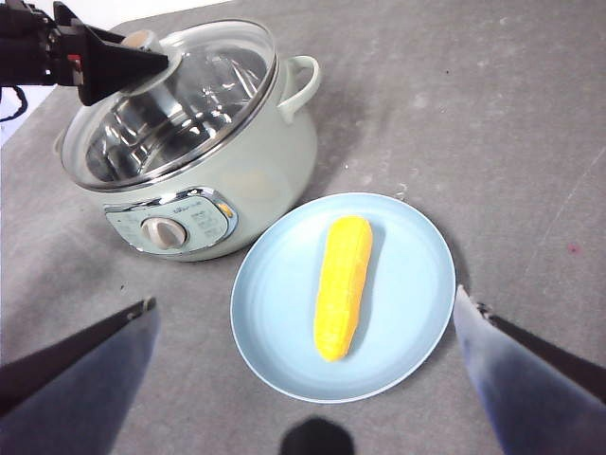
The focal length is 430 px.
Which edge should a side-to-side scan start from, left or right, if the corn at <343, 283> is meant to come after the lid at <190, 96>? left
If someone blew on the lid at <190, 96> from the side facing away from the middle of the photo, which way would it drift in the image, right or left? right
